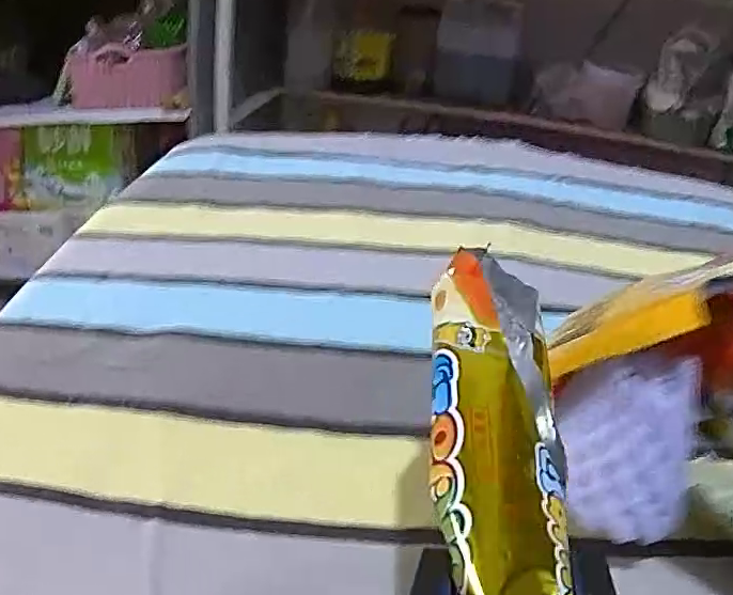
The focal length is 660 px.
43 cm — is the striped table at [142, 432] closer than that to the camera? Write 1 for yes and 0 for no.
1
Distance from camera: which is greater, the yellow snack wrapper at [501, 452] or pixel [240, 558]?
Pixel [240, 558]
Which of pixel [503, 387] and pixel [430, 252] is the camera farther from?
Pixel [430, 252]
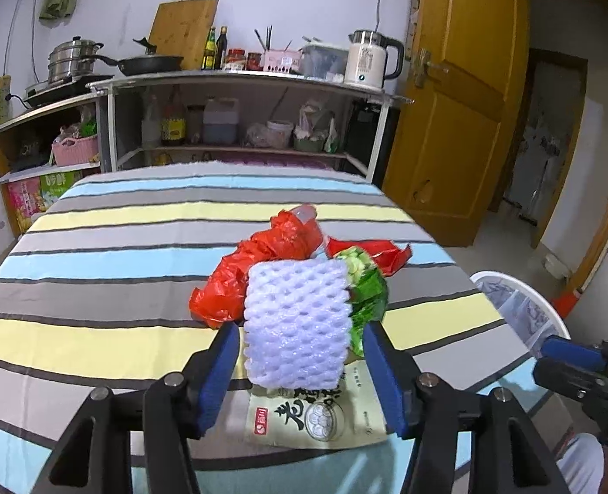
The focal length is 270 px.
8 cm — is the red plastic bag at [234, 275] closer than that to the camera? Write 1 for yes and 0 for no.
0
Distance from camera: which is greater, pixel [493, 240] or the striped table at [85, 272]?
Pixel [493, 240]
